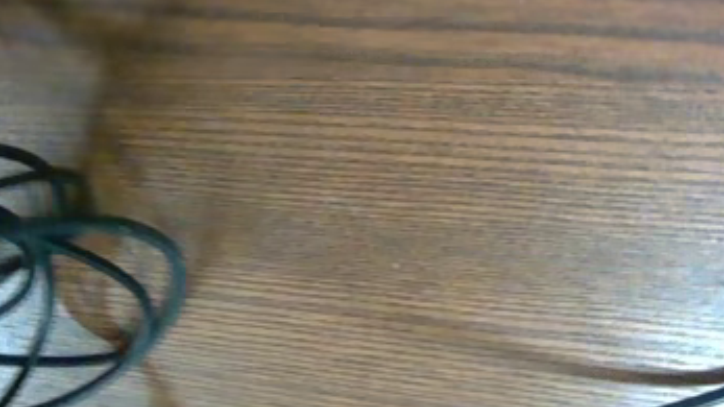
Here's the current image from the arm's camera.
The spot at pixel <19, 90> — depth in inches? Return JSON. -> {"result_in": 7.6}
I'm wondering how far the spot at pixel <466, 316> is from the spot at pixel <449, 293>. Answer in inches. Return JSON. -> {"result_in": 0.3}
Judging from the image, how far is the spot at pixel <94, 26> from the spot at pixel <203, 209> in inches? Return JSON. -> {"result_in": 2.3}
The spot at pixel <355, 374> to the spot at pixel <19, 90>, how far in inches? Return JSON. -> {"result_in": 5.1}
